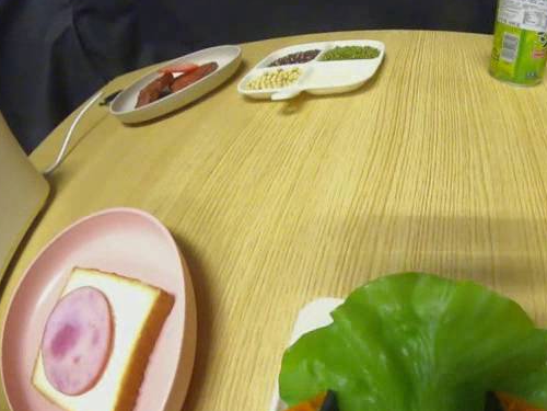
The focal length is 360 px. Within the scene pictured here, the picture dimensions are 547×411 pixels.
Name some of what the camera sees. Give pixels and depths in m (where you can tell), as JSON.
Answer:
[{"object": "bottle", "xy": [525, 18], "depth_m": 0.231}, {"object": "white tray", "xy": [309, 321]}, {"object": "lettuce leaf", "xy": [412, 364]}, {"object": "table", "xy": [469, 177], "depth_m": 0.222}, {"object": "pink plate", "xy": [97, 231]}]

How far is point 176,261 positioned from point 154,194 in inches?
5.02

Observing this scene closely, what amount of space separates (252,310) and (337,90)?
0.829ft

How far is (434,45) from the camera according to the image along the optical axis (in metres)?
0.408

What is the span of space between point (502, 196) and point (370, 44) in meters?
0.320

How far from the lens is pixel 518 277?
160 mm

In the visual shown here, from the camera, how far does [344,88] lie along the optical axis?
33.7 cm

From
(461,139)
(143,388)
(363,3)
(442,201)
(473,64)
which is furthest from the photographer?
(363,3)

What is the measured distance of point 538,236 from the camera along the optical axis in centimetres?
17.2

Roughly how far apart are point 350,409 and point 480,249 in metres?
0.130

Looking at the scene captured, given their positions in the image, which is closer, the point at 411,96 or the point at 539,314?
the point at 539,314

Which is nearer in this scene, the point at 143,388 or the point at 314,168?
the point at 143,388

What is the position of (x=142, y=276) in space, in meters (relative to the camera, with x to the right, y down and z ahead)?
(-0.095, 0.050, 0.237)

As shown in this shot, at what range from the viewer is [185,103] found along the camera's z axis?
431 millimetres

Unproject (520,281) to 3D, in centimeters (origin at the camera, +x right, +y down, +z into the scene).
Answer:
(13.3, 4.6, 15.8)

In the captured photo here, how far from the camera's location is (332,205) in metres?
0.240

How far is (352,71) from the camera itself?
1.172 feet

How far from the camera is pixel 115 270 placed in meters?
0.252
